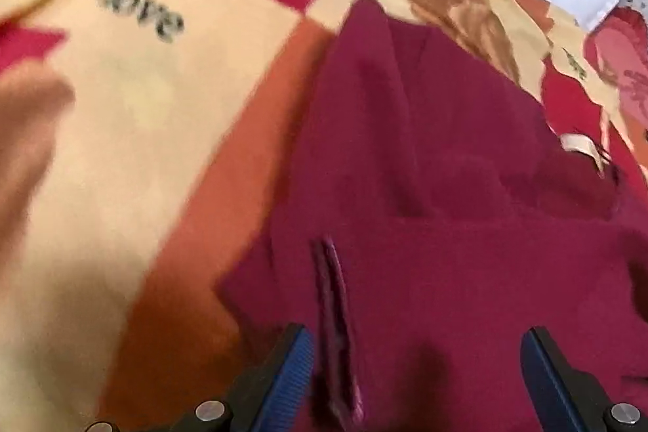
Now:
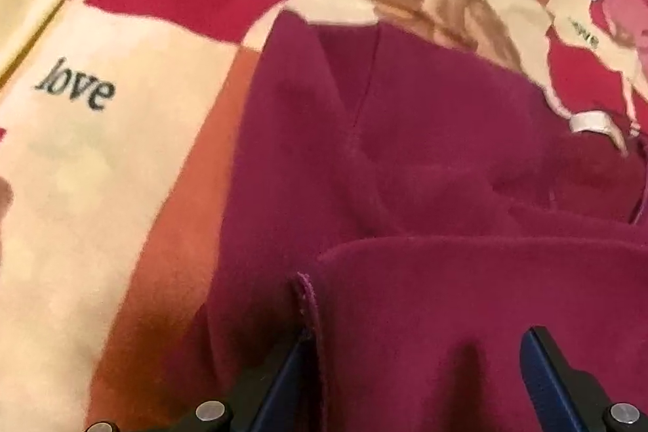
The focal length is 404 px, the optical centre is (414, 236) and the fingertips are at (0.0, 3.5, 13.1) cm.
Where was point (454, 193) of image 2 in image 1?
[475, 179]
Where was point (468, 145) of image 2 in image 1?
[483, 143]
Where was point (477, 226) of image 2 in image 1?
[489, 209]
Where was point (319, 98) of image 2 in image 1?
[388, 80]
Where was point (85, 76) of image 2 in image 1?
[154, 3]
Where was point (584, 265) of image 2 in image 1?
[566, 257]
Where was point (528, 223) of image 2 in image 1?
[527, 216]
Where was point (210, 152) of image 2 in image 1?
[268, 105]
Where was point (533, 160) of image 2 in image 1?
[529, 166]
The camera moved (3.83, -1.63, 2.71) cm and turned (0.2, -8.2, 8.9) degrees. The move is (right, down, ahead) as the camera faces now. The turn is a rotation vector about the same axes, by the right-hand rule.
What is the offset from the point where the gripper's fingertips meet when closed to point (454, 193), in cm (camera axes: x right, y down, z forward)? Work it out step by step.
In image 1: (475, 179)
Lens distortion: small
Without the rotation = (475, 179) rotated by (-0.2, 8.2, -8.9) degrees = (526, 165)
Parallax in x = 526 − 454 = 72 px
Pixels from centre = 526 − 414 = 112 px
Depth = (focal length × move right − pixels from centre × move ahead) / parallax = (404 × 3.83 − 112 × 2.71) / 72 = (1547.32 − 303.52) / 72 = 1243.8 / 72 = 17.3 cm
Right of the camera = (x − centre x) × depth / focal length = (454 − 414) × 17.3 / 404 = 1.7 cm
Down from the camera = (y − centre y) × depth / focal length = (193 − 236) × 17.3 / 404 = -1.8 cm
Offset = (right, down, depth) − fingertips = (1.7, -1.8, 17.3) − (0.0, 3.5, 13.1) = (1.7, -5.3, 4.2) cm
Between the fingers? no
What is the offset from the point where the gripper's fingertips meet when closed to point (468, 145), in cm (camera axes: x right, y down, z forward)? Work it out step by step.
In image 1: (483, 143)
Lens distortion: small
Without the rotation = (483, 143) rotated by (-0.2, 8.2, -8.9) degrees = (528, 127)
Parallax in x = 528 − 468 = 60 px
Pixels from centre = 528 − 414 = 114 px
Depth = (focal length × move right − pixels from centre × move ahead) / parallax = (404 × 3.83 − 114 × 2.71) / 60 = (1547.32 − 308.94) / 60 = 1238.38 / 60 = 20.6 cm
Right of the camera = (x − centre x) × depth / focal length = (468 − 414) × 20.6 / 404 = 2.8 cm
Down from the camera = (y − centre y) × depth / focal length = (145 − 236) × 20.6 / 404 = -4.6 cm
Offset = (right, down, depth) − fingertips = (2.8, -4.6, 20.6) − (0.0, 3.5, 13.1) = (2.8, -8.1, 7.5) cm
Between the fingers? no
